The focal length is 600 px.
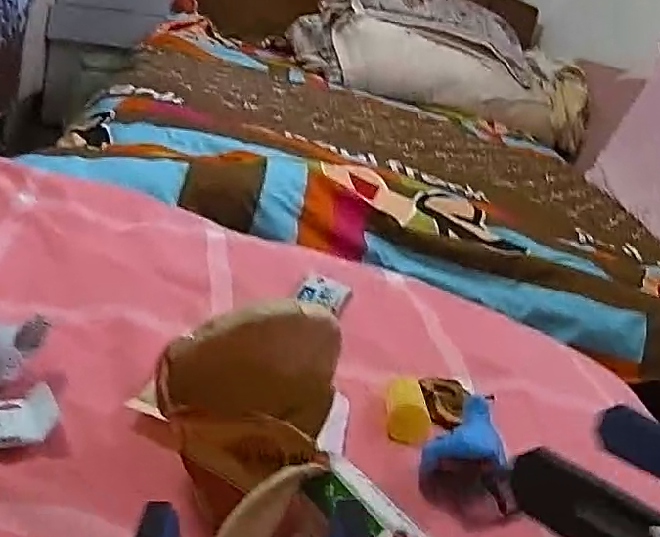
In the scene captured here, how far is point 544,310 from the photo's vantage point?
0.653m

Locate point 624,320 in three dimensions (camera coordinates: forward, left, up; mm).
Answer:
(681, -366, -50)

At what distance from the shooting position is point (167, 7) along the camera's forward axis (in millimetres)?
1882

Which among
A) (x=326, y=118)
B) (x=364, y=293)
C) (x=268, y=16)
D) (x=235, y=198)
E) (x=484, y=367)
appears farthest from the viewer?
(x=268, y=16)

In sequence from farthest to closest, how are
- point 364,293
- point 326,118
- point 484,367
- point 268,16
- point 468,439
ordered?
point 268,16, point 326,118, point 364,293, point 484,367, point 468,439

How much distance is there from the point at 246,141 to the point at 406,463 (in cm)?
70.3

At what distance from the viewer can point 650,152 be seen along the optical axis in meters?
1.597

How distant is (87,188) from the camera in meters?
0.311

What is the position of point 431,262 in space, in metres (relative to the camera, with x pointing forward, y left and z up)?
(0.632, -0.107, 0.008)

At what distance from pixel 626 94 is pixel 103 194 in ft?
6.582

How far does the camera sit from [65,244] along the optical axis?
0.253 meters

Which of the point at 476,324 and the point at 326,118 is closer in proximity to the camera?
the point at 476,324

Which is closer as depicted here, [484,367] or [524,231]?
[484,367]

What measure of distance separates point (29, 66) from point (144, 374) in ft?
6.239

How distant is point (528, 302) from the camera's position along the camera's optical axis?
651 mm

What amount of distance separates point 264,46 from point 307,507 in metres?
2.160

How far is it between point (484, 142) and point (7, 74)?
1315 mm

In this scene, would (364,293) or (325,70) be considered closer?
(364,293)

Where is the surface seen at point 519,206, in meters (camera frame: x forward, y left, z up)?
(1.117, -0.364, 0.126)

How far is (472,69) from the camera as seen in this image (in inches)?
76.18

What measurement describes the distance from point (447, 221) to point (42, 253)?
543 mm

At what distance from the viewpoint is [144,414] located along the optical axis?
0.566ft

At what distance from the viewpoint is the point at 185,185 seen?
0.538 metres
